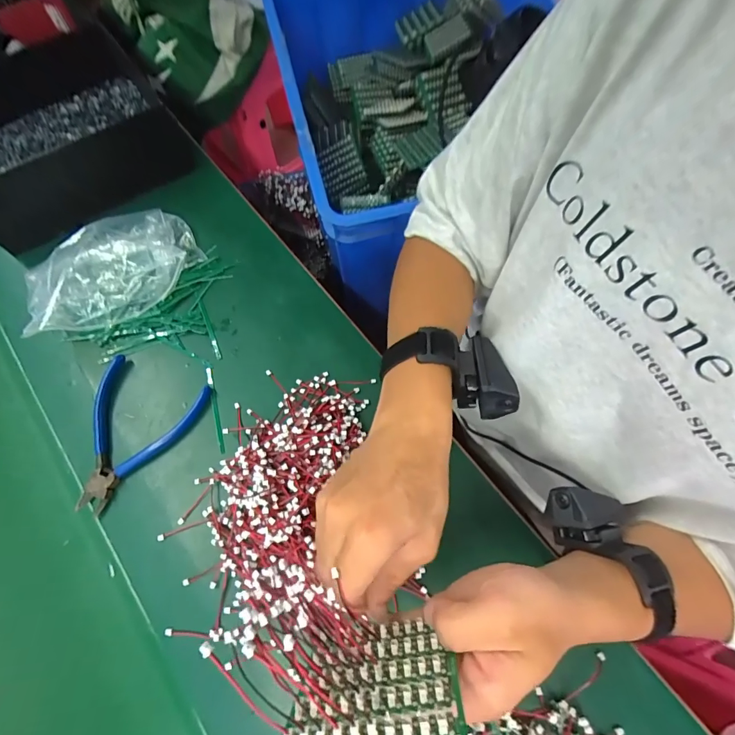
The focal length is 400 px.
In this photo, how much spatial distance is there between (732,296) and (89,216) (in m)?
0.603

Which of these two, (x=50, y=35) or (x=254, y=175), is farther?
(x=254, y=175)

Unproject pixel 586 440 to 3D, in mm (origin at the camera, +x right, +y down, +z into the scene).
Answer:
(173, 58, 317)

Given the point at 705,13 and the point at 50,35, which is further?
the point at 50,35

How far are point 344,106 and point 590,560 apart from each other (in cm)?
94.5

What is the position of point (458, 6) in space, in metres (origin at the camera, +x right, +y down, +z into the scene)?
(0.185, -0.740, 0.823)

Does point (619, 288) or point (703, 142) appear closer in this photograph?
point (703, 142)

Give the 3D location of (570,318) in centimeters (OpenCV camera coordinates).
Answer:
(13.1, -3.2, 25.8)

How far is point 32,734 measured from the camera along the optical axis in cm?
35.0

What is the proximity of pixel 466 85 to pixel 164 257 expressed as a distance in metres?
0.565

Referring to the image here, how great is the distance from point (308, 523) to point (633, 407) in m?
0.246

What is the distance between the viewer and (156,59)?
0.867 m

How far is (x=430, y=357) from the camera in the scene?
28.5 cm

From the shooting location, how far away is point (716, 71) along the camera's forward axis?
173 millimetres

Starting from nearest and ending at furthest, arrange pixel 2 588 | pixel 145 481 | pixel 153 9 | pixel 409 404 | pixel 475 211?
pixel 409 404, pixel 475 211, pixel 145 481, pixel 2 588, pixel 153 9

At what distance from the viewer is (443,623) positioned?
21.5 centimetres

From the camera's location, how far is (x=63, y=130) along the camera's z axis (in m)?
0.487

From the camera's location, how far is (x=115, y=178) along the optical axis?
0.470 metres

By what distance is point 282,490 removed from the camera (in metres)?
0.334

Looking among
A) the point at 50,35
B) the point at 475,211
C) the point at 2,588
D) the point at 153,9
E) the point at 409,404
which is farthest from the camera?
the point at 153,9

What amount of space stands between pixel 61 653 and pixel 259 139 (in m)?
1.256

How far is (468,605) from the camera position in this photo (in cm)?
21.8

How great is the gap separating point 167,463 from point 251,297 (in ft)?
0.614
